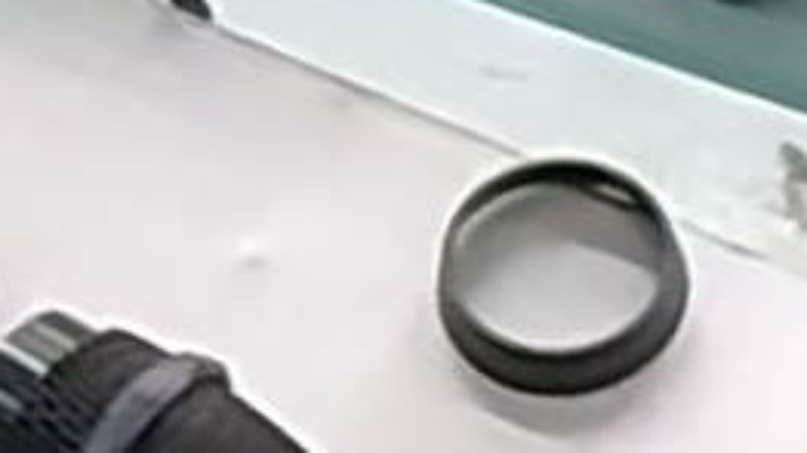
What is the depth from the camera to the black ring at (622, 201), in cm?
42.2
